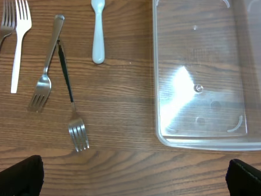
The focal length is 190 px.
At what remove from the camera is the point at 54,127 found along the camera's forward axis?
0.315 meters

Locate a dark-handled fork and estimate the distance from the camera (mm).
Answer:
(71,103), 324 mm

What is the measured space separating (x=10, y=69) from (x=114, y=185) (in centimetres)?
26.8

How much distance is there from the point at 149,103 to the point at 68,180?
0.586 feet

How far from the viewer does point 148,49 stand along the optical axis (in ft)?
1.139

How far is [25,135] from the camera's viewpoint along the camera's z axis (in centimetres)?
31.2

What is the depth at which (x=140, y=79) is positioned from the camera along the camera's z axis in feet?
1.099

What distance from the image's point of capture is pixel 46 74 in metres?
0.333

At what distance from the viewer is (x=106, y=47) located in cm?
34.7

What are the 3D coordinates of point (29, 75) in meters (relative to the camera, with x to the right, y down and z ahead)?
(-0.175, -0.039, 0.333)

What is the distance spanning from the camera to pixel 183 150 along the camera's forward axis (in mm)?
309

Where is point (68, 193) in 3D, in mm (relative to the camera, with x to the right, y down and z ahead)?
(-96, 148, 294)

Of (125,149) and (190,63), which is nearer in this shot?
(125,149)

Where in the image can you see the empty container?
[228,139]

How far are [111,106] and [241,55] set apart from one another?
0.261 metres

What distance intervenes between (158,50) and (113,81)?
10.2 cm

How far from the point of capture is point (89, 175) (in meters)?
0.300

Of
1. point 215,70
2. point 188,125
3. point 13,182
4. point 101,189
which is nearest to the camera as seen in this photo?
point 13,182

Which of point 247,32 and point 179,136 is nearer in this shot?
point 179,136
